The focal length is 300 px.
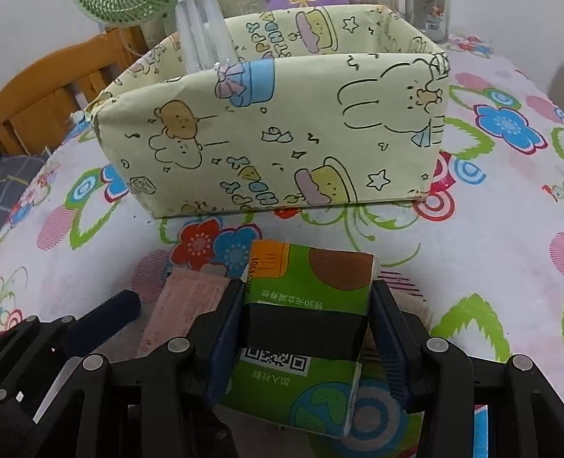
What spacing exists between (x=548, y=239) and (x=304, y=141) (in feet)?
0.560

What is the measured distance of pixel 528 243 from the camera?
140 mm

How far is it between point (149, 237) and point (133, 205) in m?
0.044

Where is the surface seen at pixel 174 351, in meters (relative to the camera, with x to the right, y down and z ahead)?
(-0.031, 0.035, 0.077)

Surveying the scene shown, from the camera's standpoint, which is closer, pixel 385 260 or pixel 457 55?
pixel 385 260

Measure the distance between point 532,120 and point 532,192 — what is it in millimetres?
126

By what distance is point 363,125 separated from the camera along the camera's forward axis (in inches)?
5.24

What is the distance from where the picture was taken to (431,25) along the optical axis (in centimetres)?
34.6

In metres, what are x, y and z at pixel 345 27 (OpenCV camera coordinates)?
(0.052, -0.173, 0.210)

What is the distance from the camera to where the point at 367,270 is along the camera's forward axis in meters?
0.110

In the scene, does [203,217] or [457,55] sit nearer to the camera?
[203,217]

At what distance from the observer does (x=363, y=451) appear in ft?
0.326

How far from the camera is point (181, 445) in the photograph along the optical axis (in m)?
0.047

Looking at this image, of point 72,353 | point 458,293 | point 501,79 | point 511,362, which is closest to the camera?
point 511,362

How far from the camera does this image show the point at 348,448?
102 millimetres

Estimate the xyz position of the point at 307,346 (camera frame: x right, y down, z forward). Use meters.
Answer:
(0.008, 0.041, 0.099)

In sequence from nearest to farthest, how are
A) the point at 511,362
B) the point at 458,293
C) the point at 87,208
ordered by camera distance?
the point at 511,362 → the point at 458,293 → the point at 87,208

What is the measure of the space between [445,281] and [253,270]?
102 mm

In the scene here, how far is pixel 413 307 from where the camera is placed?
0.135 m

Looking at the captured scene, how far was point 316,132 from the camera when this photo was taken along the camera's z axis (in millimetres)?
138

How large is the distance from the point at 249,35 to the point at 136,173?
0.160 meters

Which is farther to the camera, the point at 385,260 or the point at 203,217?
the point at 203,217

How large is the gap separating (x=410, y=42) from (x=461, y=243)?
0.402 feet
